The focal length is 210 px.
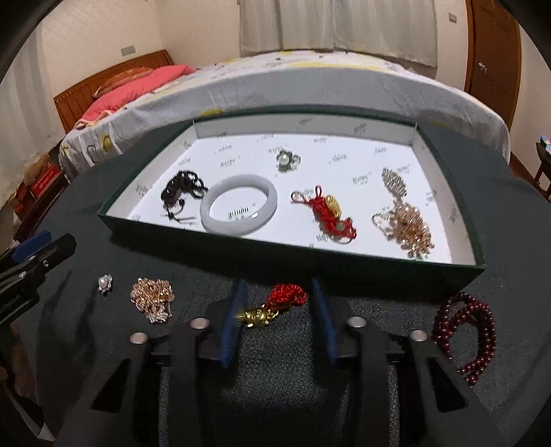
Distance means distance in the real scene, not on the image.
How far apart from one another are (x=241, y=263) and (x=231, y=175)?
4.56 inches

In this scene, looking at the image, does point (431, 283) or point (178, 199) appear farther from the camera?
point (178, 199)

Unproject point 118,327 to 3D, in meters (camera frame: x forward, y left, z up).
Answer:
(0.117, 0.125, -0.076)

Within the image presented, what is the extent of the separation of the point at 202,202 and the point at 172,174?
0.330ft

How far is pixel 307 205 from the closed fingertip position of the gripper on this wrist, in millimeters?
76

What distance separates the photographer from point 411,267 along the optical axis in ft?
0.306

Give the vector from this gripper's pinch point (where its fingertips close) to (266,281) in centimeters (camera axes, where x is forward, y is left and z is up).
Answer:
(0.4, 0.9, 0.3)

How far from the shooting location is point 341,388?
0.085 meters

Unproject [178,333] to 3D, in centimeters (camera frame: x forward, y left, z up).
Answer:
(6.7, 3.8, -3.9)

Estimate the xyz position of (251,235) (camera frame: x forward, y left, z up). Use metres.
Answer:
(0.160, 0.020, -0.004)

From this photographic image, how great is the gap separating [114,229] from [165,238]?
0.091m

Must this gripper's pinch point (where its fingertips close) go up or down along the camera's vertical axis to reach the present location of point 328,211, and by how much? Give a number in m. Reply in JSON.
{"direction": "up", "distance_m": 0.051}

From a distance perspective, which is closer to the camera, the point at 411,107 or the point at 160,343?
the point at 160,343

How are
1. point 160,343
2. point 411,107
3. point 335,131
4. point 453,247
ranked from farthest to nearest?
point 411,107
point 335,131
point 453,247
point 160,343

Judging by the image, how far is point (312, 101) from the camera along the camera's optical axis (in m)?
0.404

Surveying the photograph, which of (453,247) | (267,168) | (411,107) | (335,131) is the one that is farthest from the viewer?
(411,107)

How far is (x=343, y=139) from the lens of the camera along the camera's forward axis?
0.243 meters

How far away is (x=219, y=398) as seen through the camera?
0.087 meters

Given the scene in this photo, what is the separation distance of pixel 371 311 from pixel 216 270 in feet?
0.350

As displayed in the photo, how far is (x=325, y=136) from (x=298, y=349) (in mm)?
244

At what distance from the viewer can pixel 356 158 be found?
212 millimetres

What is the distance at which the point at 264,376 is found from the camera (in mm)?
95

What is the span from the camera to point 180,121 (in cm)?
48.3

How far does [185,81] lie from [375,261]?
1.063 metres

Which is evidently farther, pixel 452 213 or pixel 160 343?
pixel 452 213

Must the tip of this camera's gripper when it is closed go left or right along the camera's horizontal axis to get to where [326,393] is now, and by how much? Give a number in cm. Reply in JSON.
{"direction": "right", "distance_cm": 2.4}

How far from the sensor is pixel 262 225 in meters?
0.164
